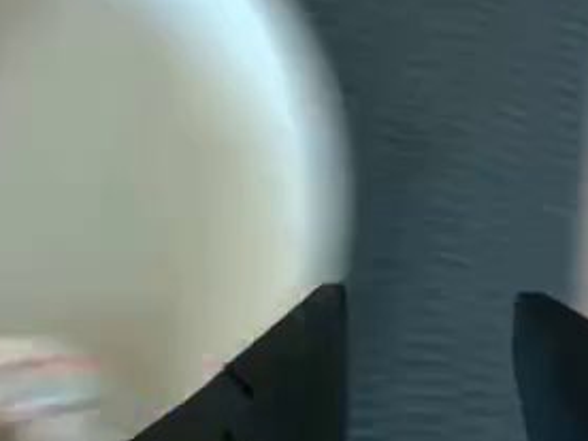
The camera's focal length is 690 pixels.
- Which one is closer to the lens, pixel <350, 226> or pixel <271, 367>, in this image?
- pixel <271, 367>
- Is the camera more than 40 cm away from pixel <120, 192>? Return a boolean.
- false
- How far is it from pixel <165, 116> over to pixel <120, 192>? Report lengths in centimeters.
- 2.7 cm
- Check whether the distance from the camera to pixel <143, 335> exceeds 9.8 cm. Return a boolean.
- true
- Can you tell how far pixel <563, 182> is from the camera? Report lengths in centimeters.
- 24.2 cm
- Quick one: depth of pixel <143, 341>? Report lengths in centimeters.
- 19.8 cm
- Let me know the depth of pixel <165, 116>. Report lengths in centimeters.
- 21.1 cm
